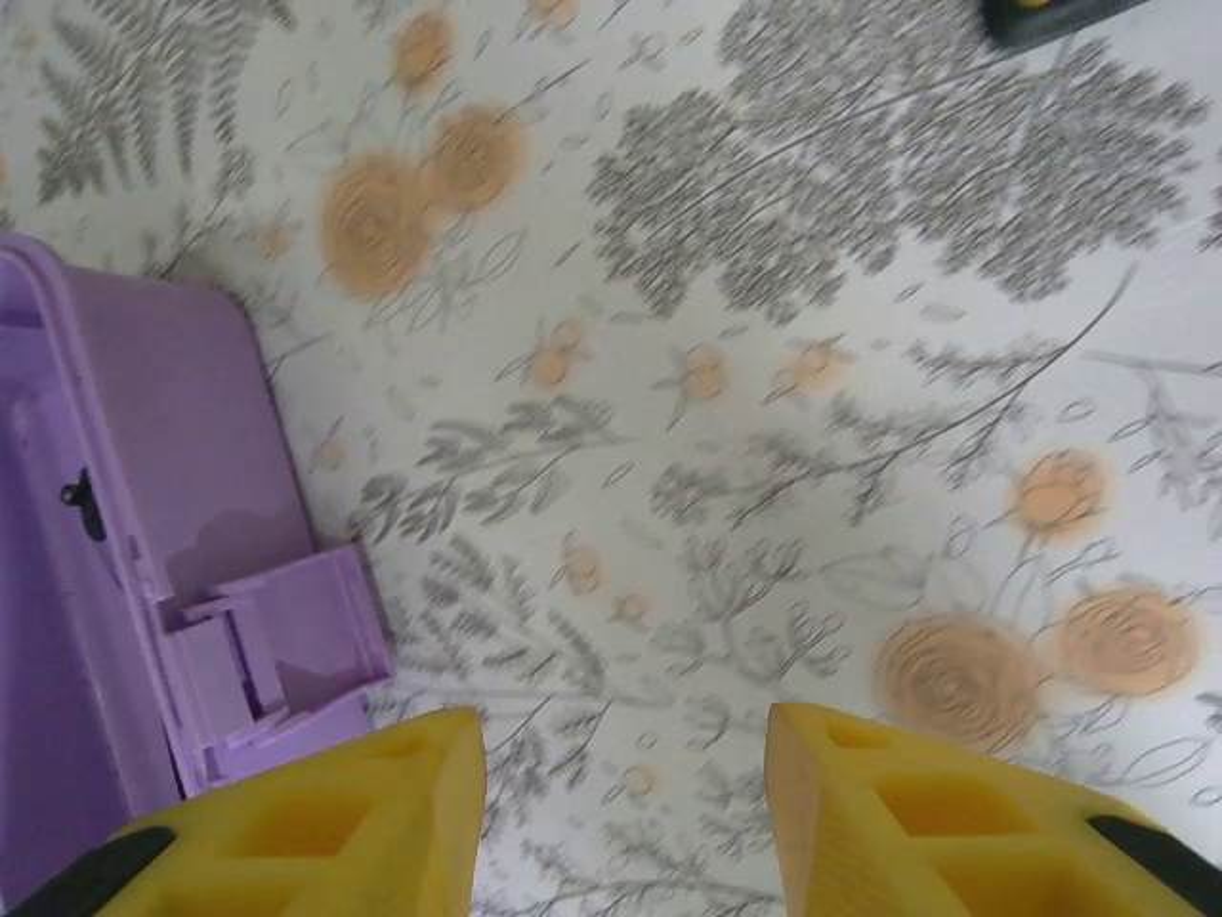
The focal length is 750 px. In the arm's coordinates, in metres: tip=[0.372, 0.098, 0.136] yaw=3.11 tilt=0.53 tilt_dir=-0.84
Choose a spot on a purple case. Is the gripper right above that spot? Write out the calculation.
Purple case: at (184, 654)
Going straight down, the gripper lands at: (785, 558)
Offset right in the picture ≈ -0.142 m
Offset up in the picture ≈ -0.020 m
Picture right, in the arm's axes = (cos(yaw), sin(yaw)) = (cos(3.11), sin(3.11)) = (-1.000, 0.032)
Picture up, in the arm's axes = (-sin(yaw), cos(yaw)) = (-0.032, -1.000)
Move = offset right · picture right + offset up · picture up = -0.142 · (-1.000, 0.032) + (-0.020) · (-0.032, -1.000) = (0.143, 0.015) m
Target = tip + move = (0.372, 0.098) + (0.143, 0.015) = (0.515, 0.113) m
Distance to move = √(0.143² + 0.015²) = 0.144 m
Lined up (within 0.02 m)? 0.144 ≥ 0.02, so no
